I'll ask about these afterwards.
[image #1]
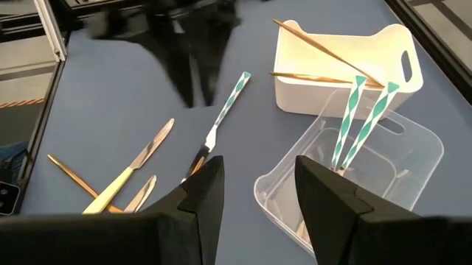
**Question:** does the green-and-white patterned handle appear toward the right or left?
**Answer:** right

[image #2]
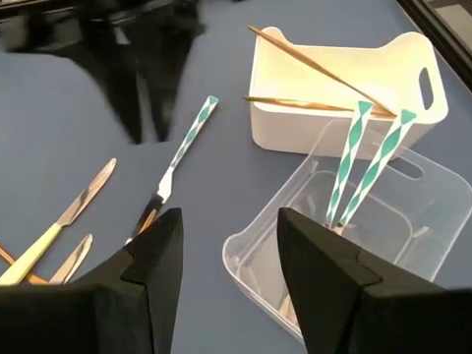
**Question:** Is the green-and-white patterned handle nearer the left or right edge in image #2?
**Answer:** right

